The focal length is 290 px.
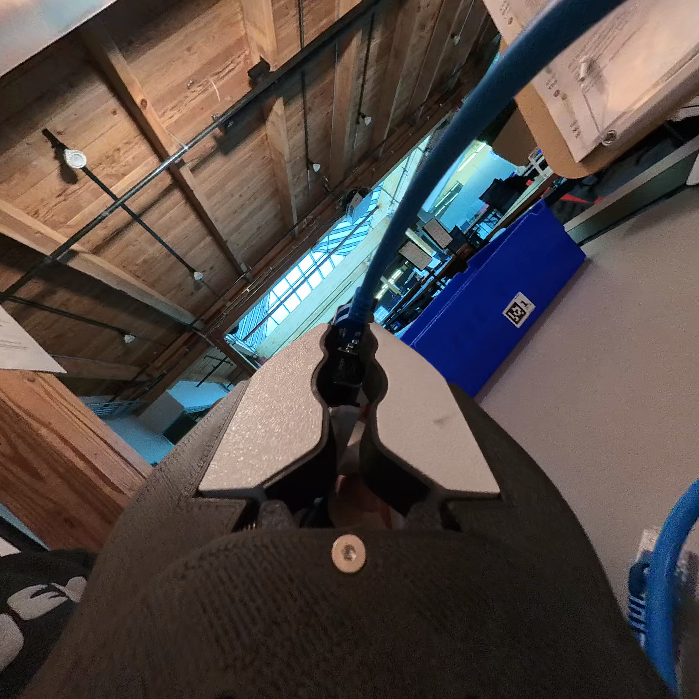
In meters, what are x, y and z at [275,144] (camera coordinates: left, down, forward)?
(0.930, -2.562, 3.662)

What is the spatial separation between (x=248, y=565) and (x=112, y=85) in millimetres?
3320

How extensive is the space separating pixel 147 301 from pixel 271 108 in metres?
2.63

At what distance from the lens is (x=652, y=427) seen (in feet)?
0.54

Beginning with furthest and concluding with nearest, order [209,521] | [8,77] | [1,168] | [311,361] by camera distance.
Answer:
[1,168]
[8,77]
[311,361]
[209,521]

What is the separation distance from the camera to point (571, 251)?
1.323 ft

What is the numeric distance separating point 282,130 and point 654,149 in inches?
130.33

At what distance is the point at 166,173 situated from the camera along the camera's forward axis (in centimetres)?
292.6

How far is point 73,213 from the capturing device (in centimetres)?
253.8

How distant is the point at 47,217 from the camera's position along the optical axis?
94.85 inches

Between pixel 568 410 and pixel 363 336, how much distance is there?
196 millimetres

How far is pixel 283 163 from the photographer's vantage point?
387.9 cm

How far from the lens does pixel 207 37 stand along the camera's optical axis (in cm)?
237.5

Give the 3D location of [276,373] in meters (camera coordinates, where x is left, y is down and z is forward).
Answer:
(0.024, 0.008, 0.097)

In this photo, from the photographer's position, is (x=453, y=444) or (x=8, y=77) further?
(x=8, y=77)

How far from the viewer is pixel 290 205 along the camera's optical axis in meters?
4.74

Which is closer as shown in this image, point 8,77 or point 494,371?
point 494,371

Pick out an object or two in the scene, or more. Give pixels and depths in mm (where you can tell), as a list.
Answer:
- cord [423, 181]
- bin [492, 314]: 378 mm
